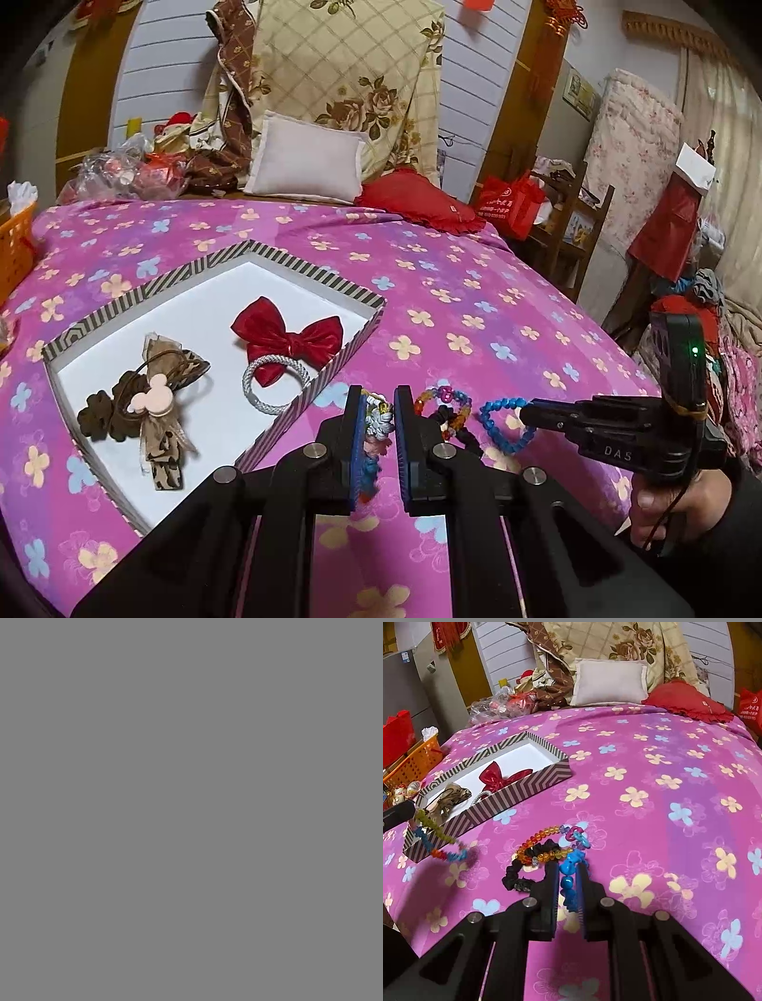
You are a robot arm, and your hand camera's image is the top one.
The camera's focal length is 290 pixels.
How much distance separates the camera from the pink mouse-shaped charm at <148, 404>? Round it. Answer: Maybe 6 in.
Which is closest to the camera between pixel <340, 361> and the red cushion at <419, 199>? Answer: Pixel <340, 361> is closest.
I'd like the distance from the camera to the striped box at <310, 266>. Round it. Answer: Close to 15 in.
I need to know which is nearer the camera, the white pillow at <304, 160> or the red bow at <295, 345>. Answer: The red bow sits closer.
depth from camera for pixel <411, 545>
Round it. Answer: The camera is 6 in from pixel <411, 545>.
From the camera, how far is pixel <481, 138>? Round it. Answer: Depth: 48 in.
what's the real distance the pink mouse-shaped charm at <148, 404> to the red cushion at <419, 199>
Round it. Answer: I get 35 in.
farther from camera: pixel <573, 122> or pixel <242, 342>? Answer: It would be pixel <573, 122>.
